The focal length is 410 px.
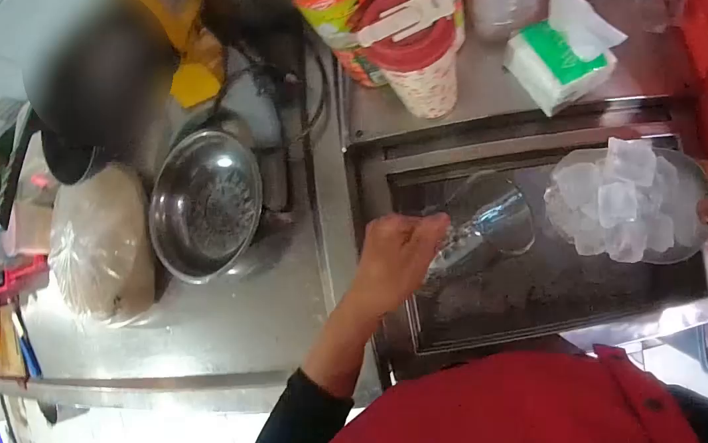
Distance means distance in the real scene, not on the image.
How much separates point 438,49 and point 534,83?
0.170 m

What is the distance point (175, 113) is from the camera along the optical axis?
0.607m

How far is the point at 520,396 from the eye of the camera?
0.222 metres

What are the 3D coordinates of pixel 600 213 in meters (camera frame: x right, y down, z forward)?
(0.219, -0.010, 0.320)

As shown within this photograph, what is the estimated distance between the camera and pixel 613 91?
1.463 ft

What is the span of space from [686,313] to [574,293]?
29.1 centimetres

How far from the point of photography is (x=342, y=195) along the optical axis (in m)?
0.516

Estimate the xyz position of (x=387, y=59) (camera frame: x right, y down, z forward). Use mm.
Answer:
(24, -143, 343)

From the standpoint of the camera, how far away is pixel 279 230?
22.58 inches

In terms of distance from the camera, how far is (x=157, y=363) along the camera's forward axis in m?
0.644

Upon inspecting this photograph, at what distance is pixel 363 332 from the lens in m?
0.326

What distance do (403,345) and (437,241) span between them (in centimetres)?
24.5

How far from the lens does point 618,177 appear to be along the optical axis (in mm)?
307

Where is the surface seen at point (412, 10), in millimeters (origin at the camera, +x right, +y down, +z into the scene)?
(43, -187, 327)

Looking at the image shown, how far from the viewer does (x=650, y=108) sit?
1.473 feet

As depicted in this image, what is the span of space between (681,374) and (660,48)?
124.7 cm
